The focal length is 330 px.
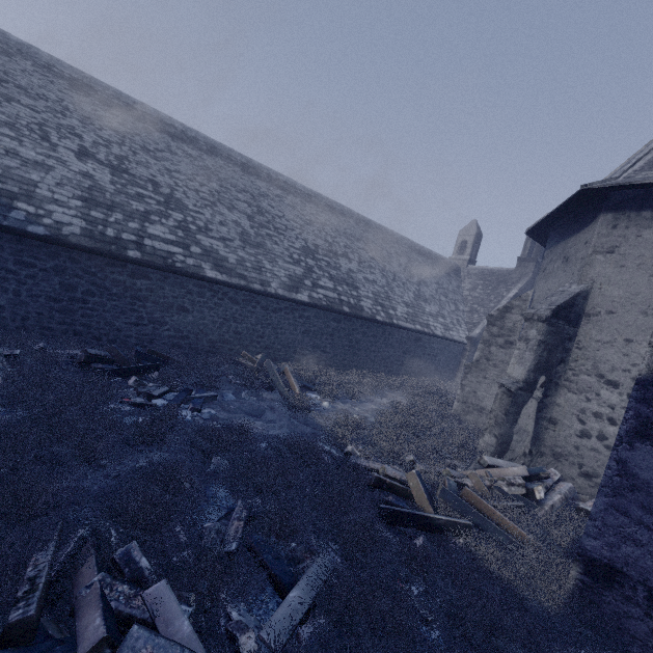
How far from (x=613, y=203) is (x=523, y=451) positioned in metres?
6.32

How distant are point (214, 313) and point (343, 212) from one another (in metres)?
12.5

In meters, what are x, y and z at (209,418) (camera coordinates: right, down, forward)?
(-2.45, 1.93, 6.95)

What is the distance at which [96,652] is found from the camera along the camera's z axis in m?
2.10

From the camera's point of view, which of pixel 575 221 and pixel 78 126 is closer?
pixel 575 221

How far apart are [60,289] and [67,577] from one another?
26.1 ft

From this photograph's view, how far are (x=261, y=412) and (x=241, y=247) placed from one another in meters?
6.73

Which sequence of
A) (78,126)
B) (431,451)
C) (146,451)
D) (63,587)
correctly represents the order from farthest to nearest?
(78,126), (431,451), (146,451), (63,587)

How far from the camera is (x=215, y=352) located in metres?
11.2

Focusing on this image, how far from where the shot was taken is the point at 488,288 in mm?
24179

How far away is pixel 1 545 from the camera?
2.80 meters

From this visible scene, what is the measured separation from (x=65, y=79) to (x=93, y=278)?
8938mm

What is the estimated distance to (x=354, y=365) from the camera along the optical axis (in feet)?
49.7

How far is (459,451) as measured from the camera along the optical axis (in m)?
8.16

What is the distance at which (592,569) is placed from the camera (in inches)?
156

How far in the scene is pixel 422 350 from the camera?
17800 millimetres

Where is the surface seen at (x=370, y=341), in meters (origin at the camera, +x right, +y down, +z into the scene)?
(2.03, 0.68, 15.38)

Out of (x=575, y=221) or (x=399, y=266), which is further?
(x=399, y=266)

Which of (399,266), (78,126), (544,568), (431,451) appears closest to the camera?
(544,568)

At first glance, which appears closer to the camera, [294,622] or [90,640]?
[90,640]

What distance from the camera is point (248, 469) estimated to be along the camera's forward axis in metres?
4.73

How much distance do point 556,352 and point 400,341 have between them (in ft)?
29.0

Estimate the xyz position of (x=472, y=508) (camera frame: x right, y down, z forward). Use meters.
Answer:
(2.29, 2.84, 5.17)
